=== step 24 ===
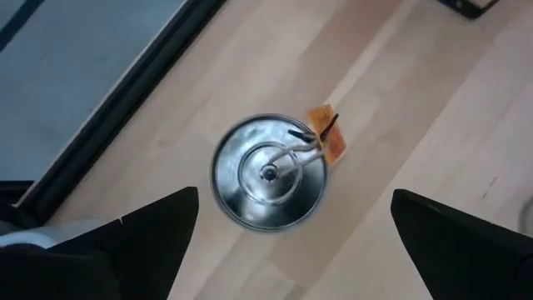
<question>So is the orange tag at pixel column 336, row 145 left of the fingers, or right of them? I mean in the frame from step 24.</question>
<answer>Right.</answer>
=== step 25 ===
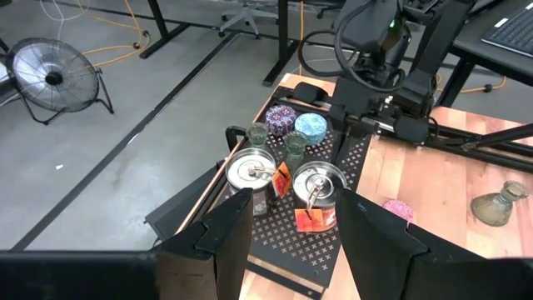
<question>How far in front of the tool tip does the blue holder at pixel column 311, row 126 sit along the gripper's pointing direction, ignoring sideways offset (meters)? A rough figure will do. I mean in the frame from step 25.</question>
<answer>0.41 m.</answer>
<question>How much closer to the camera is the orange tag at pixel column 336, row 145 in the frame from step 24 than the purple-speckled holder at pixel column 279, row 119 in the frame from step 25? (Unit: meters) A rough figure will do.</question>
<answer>0.36 m.</answer>
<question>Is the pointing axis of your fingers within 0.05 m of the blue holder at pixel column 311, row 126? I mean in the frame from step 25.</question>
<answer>No.</answer>
